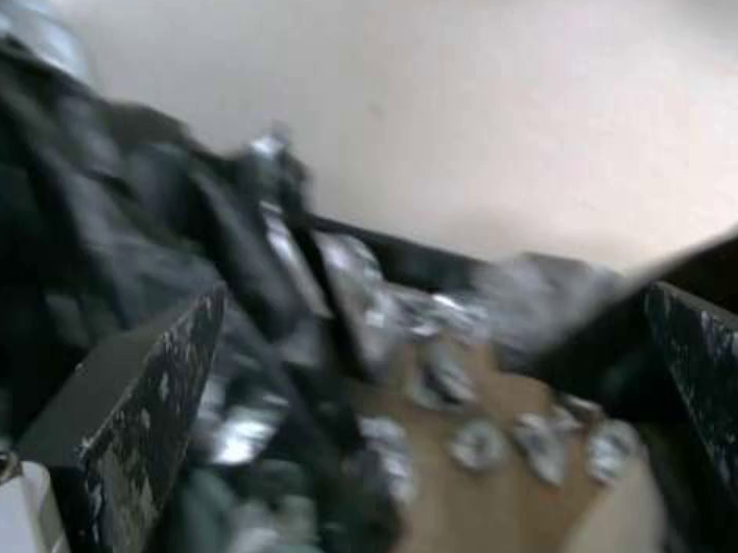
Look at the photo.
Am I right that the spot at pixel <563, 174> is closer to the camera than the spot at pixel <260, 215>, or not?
No.
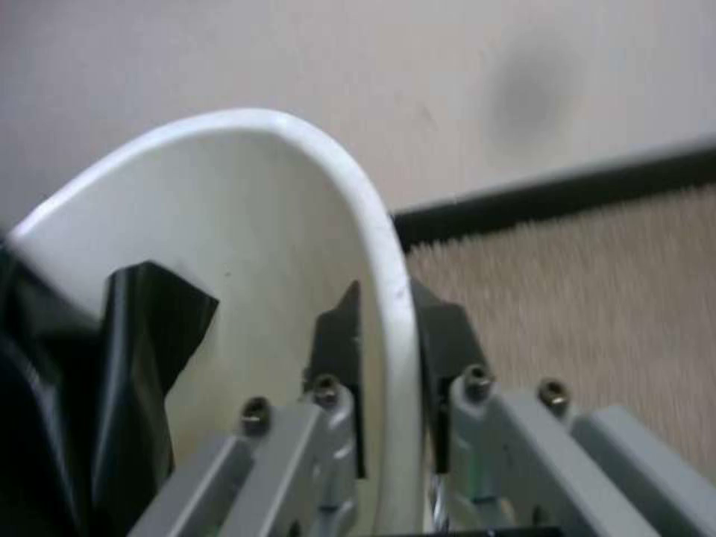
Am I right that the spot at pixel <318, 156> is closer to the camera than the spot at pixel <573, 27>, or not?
Yes.
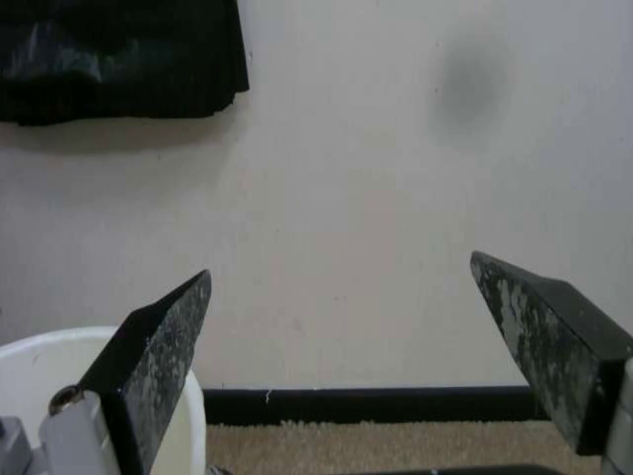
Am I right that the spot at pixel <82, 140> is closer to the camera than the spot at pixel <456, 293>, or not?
Yes.
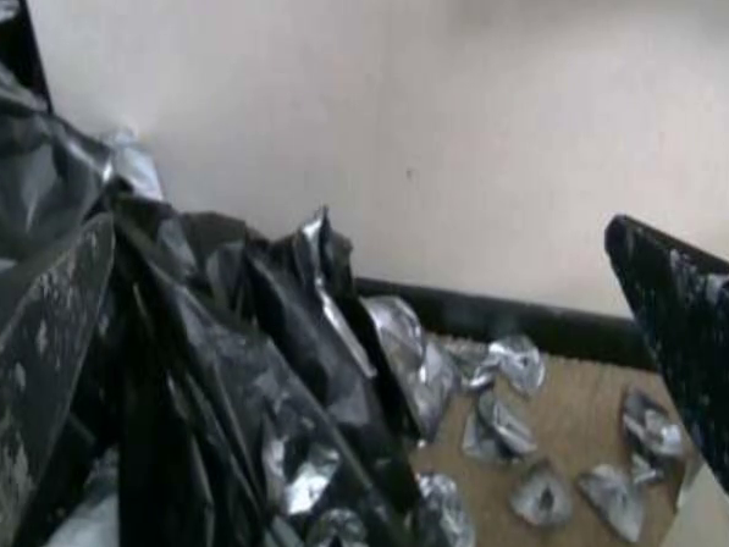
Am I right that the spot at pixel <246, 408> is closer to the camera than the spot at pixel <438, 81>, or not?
Yes.
